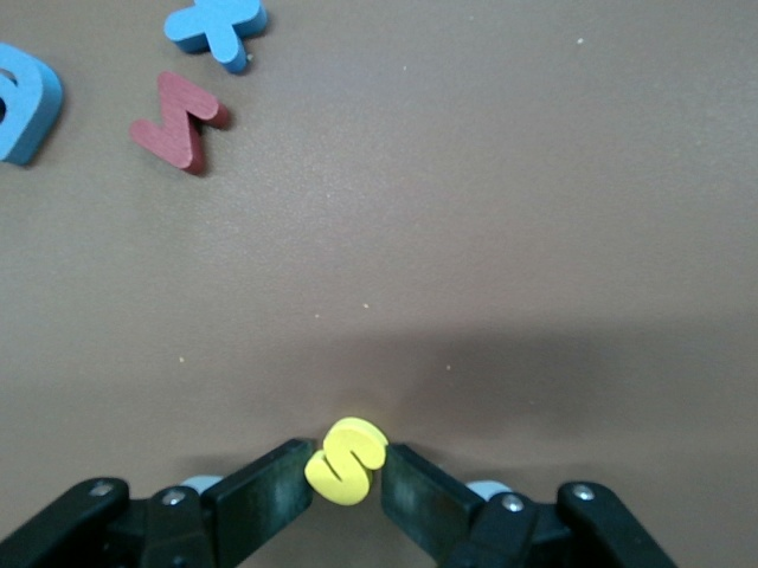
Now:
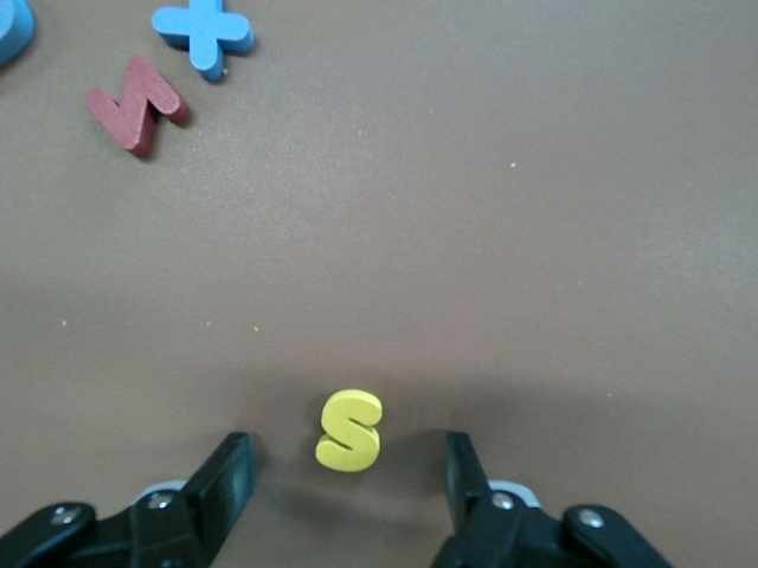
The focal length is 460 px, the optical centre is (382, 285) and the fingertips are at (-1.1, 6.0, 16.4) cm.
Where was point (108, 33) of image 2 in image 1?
[128, 64]
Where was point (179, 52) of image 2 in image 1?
[200, 56]
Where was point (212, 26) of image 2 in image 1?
[224, 14]
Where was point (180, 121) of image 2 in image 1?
[223, 123]
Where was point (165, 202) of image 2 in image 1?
[235, 210]
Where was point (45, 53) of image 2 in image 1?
[80, 108]
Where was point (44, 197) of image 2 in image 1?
[123, 245]
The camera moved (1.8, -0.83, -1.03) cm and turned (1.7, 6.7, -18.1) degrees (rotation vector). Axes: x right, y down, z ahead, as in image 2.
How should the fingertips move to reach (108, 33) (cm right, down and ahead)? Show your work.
Match in image 1: (128, 64)
Lens distortion: small
Corrected for the turn = (128, 64) rotated by (-1.7, -6.7, 18.1) degrees = (145, -13)
Parallax in y = -13 − 33 = -46 px
Pixels from centre = -13 − 285 = -298 px
Depth = (focal length × move down − pixels from centre × move ahead) / parallax = (460 × (-0.83) − (-298) × (-1.03)) / (-46) = (-381.8 − 306.94) / (-46) = -688.74 / (-46) = 15.0 cm
Right of the camera = (x − centre x) × depth / focal length = (108 − 382) × 15.0 / 460 = -8.9 cm
Down from the camera = (y − centre y) × depth / focal length = (33 − 285) × 15.0 / 460 = -8.2 cm
Offset = (right, down, depth) − fingertips = (-8.9, -8.2, 15.0) − (-1.1, 6.0, 16.4) = (-7.8, -14.2, -1.4) cm
Between the fingers? no
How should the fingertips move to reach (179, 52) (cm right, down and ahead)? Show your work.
Match in image 1: (200, 56)
Lens distortion: small
Corrected for the turn = (200, 56) rotated by (-1.7, -6.7, 18.1) degrees = (222, 8)
Parallax in y = 8 − 52 = -44 px
Pixels from centre = 8 − 285 = -277 px
Depth = (focal length × move down − pixels from centre × move ahead) / parallax = (460 × (-0.83) − (-277) × (-1.03)) / (-44) = (-381.8 − 285.31) / (-44) = -667.11 / (-44) = 15.2 cm
Right of the camera = (x − centre x) × depth / focal length = (179 − 382) × 15.2 / 460 = -6.7 cm
Down from the camera = (y − centre y) × depth / focal length = (52 − 285) × 15.2 / 460 = -7.7 cm
Offset = (right, down, depth) − fingertips = (-6.7, -7.7, 15.2) − (-1.1, 6.0, 16.4) = (-5.6, -13.7, -1.2) cm
Between the fingers? no
